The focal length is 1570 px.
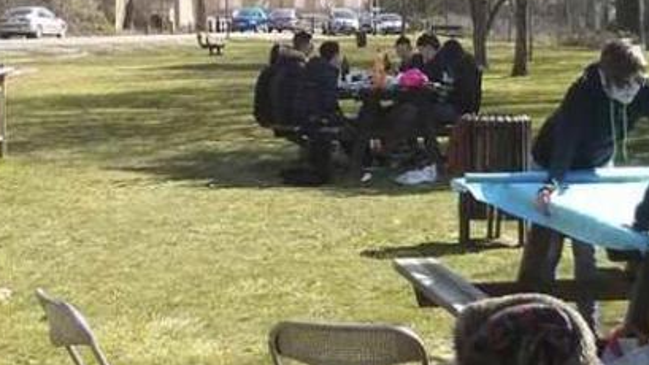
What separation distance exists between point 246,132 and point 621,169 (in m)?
13.8

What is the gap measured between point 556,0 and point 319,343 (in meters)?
67.1

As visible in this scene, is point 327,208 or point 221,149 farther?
point 221,149

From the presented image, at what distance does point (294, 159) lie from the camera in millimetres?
18107

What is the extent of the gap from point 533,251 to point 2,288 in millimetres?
3704

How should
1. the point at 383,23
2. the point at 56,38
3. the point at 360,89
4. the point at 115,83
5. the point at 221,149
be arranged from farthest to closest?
the point at 383,23, the point at 56,38, the point at 115,83, the point at 221,149, the point at 360,89

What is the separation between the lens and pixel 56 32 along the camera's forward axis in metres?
61.1

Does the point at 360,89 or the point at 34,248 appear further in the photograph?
the point at 360,89

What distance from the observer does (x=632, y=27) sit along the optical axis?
23360mm

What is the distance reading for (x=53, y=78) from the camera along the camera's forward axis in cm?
3614

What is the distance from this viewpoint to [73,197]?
15.0 meters

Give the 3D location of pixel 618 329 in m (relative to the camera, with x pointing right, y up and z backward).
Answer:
(1.38, -0.69, -7.31)

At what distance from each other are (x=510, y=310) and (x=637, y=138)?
51.1 ft

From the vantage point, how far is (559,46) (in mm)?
60839

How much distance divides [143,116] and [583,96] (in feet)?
59.4

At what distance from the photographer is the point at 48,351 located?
27.2 ft

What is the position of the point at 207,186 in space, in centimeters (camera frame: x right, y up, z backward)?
(-118, -4, -1586)

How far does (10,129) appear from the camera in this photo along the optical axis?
74.9ft

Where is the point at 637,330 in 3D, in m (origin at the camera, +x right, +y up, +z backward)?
(1.38, -0.66, -6.89)

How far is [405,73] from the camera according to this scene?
649 inches

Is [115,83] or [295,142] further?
[115,83]

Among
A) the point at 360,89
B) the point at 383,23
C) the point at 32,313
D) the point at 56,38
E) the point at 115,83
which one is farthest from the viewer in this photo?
the point at 383,23

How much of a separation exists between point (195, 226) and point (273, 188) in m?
2.74
